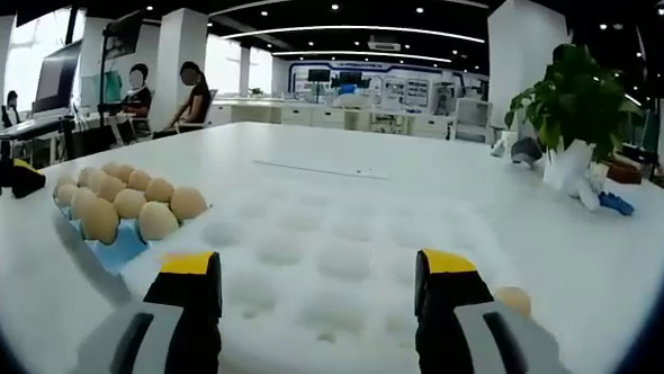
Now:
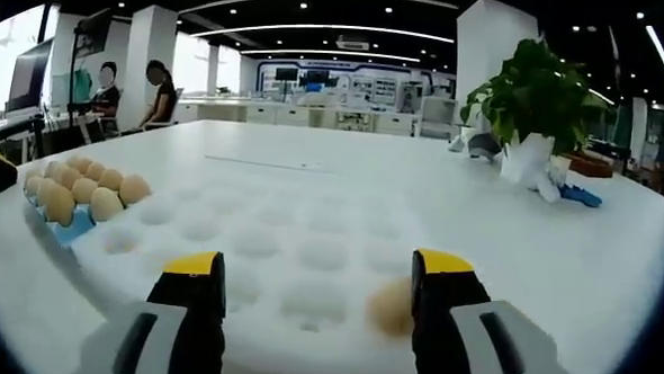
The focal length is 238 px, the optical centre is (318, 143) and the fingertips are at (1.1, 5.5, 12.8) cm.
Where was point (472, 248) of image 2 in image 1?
[516, 257]
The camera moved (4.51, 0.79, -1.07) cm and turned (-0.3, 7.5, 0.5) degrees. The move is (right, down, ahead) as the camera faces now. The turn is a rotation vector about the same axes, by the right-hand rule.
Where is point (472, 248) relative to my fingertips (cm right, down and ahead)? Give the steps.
In image 1: (516, 257)
Lens distortion: too large to triangulate
Depth by eye ≈ 21.2 cm
Right of the camera ≈ 17.7 cm
Down from the camera ≈ 12.1 cm
From the fingertips = (right, down, depth) − fingertips = (17.7, 12.1, 21.2) − (1.1, 5.5, 12.8) = (16.6, 6.6, 8.4) cm
If I closed now, would that point be between the fingertips? no
